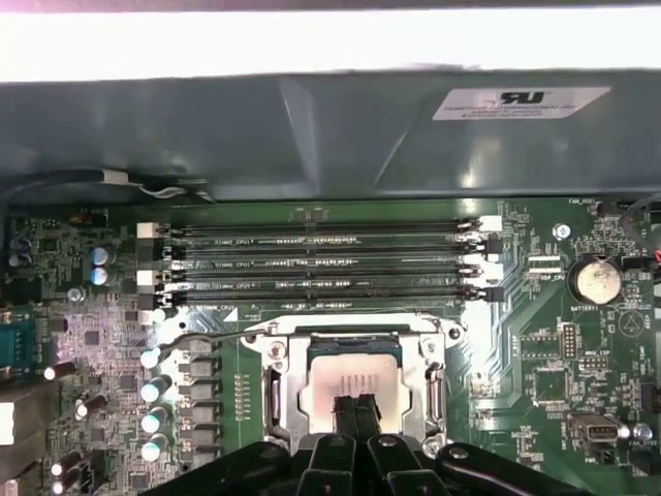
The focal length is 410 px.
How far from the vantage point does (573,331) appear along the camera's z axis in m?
0.192

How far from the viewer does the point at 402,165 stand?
13.6 cm

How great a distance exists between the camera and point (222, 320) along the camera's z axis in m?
0.192

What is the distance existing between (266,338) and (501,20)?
0.539ft

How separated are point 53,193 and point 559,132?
0.174 metres

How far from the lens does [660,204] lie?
0.654 feet

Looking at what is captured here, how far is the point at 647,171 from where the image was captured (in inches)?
6.03

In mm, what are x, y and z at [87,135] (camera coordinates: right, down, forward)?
(-63, -31, 105)

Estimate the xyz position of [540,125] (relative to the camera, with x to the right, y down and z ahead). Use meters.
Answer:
(0.051, -0.031, 0.097)

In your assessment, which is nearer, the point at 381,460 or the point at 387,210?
the point at 381,460

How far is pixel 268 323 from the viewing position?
0.624 feet

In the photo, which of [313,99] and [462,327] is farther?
[462,327]

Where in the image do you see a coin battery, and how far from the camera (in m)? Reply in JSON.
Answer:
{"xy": [595, 280], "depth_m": 0.187}

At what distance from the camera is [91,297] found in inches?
7.57

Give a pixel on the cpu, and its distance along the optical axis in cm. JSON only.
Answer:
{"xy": [333, 374], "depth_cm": 18.3}

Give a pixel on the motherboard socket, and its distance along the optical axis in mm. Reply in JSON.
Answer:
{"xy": [276, 391], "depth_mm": 186}

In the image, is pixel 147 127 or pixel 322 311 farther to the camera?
pixel 322 311

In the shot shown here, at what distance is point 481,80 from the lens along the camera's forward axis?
72 mm

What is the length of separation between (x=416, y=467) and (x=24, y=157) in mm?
141

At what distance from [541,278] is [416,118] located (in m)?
0.136
